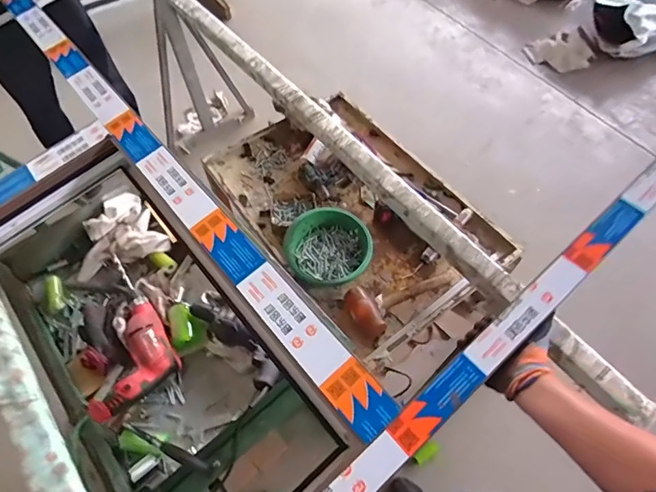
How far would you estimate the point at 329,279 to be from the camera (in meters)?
1.092

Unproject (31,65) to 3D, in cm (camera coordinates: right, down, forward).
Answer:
(-119.7, -73.0, 170.0)

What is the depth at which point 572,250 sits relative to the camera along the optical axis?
66.5 cm

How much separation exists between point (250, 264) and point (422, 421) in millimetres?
364

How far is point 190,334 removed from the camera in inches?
36.41

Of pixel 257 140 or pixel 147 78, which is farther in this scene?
pixel 147 78

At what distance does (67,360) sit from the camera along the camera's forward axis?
37.62 inches

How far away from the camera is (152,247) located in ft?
3.385

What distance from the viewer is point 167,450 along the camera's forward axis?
760mm

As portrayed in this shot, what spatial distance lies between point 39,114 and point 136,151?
1.362 meters

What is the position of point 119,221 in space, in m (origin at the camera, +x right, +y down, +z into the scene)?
(-0.525, -0.061, 1.058)

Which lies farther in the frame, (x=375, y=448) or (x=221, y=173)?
(x=221, y=173)

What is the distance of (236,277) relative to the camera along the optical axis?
2.330 ft

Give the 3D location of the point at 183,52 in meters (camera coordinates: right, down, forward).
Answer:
(-0.650, -0.871, 1.891)

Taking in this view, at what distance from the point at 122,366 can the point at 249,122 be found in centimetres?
166.7

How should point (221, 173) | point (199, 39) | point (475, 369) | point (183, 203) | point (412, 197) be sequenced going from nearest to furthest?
point (475, 369) → point (183, 203) → point (412, 197) → point (221, 173) → point (199, 39)

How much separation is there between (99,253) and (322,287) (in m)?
0.561

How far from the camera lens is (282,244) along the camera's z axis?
1175 mm

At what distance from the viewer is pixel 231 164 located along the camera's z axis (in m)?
1.375

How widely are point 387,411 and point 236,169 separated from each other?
99.2cm

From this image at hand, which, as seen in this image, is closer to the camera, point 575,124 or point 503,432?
point 503,432

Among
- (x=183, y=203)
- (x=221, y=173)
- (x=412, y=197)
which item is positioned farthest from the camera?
(x=221, y=173)

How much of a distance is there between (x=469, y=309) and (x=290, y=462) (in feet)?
2.470
